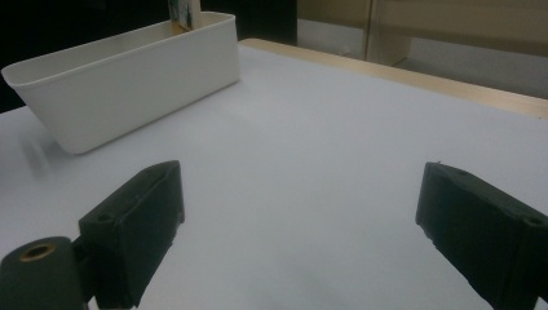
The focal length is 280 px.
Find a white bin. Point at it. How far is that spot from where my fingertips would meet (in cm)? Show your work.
Where the fingertips would meet: at (295, 171), depth ≈ 11.2 cm
White bin: at (100, 87), depth ≈ 30.9 cm
Ahead = object depth - fingertip depth = 30.9 - 11.2 = 19.7 cm
Right of the fingertips ≈ -20.1 cm
Down from the fingertips ≈ -8.2 cm
Distance = √(ahead² + right² + down²) = √(19.7² + (-20.1)² + (-8.2)²) = 29.3 cm
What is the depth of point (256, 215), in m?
0.24
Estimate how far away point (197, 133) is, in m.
0.34
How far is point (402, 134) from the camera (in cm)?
30.5
